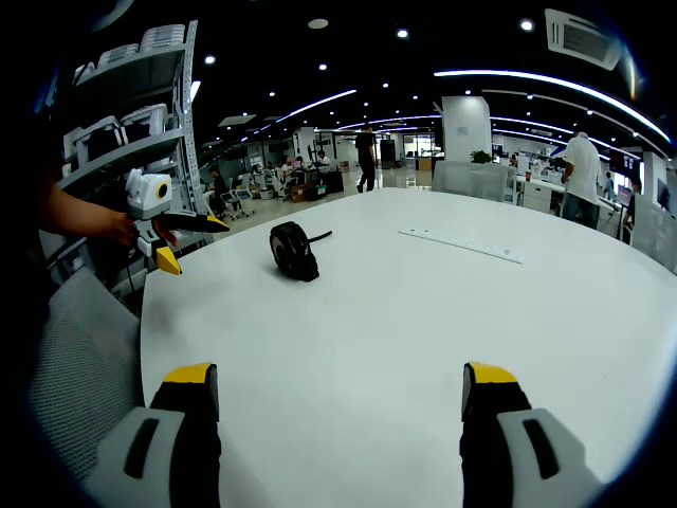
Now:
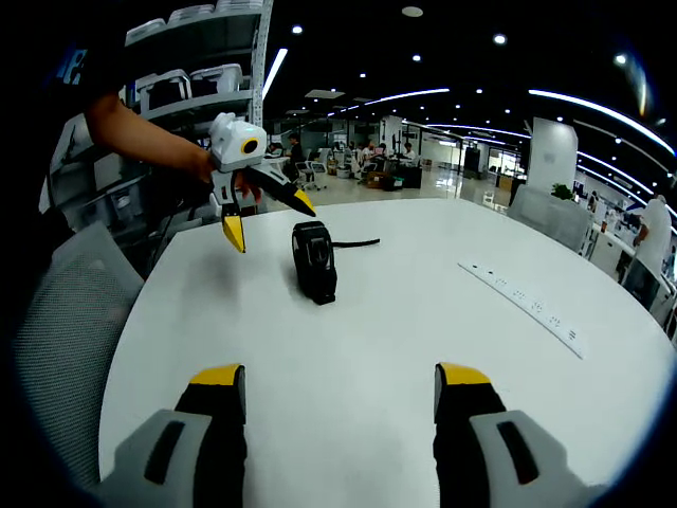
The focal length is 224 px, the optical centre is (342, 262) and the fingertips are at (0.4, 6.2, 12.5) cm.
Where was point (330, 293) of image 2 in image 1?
[314, 271]
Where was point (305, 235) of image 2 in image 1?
[284, 232]
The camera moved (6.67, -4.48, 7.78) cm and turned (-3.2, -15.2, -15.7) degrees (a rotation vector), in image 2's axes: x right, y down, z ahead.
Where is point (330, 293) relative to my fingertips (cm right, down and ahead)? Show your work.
Same point in image 1: (314, 271)
Lens distortion: small
With the camera's turn undone = (314, 271) rotated by (3.2, 15.2, 15.7) degrees = (373, 259)
Parallax in x = 373 - 330 = 43 px
Pixels from centre = 373 - 342 = 31 px
Depth = (focal length * move right - pixels from centre * move ahead) / parallax = (224 * 6.67 - 31 * 7.78) / 43 = (1494.08 - 241.18) / 43 = 1252.9 / 43 = 29.1 cm
Right of the camera = (x - centre x) * depth / focal length = (330 - 342) * 29.1 / 224 = -1.6 cm
Down from the camera = (y - centre y) * depth / focal length = (293 - 262) * 29.1 / 224 = 4.0 cm
Offset = (right, down, depth) - fingertips = (-1.6, 4.0, 29.1) - (0.4, 6.2, 12.5) = (-2.0, -2.2, 16.6) cm
Is that point where the fingertips would close? no
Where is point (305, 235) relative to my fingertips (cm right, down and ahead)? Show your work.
Same point in image 1: (284, 232)
Lens distortion: small
With the camera's turn undone = (284, 232) rotated by (3.2, 15.2, 15.7) degrees = (355, 214)
Parallax in x = 355 - 305 = 50 px
Pixels from centre = 355 - 342 = 13 px
Depth = (focal length * move right - pixels from centre * move ahead) / parallax = (224 * 6.67 - 13 * 7.78) / 50 = (1494.08 - 101.14) / 50 = 1392.94 / 50 = 27.9 cm
Right of the camera = (x - centre x) * depth / focal length = (305 - 342) * 27.9 / 224 = -4.6 cm
Down from the camera = (y - centre y) * depth / focal length = (235 - 262) * 27.9 / 224 = -3.4 cm
Offset = (right, down, depth) - fingertips = (-4.6, -3.4, 27.9) - (0.4, 6.2, 12.5) = (-5.0, -9.6, 15.4) cm
Is that point where the fingertips would close? no
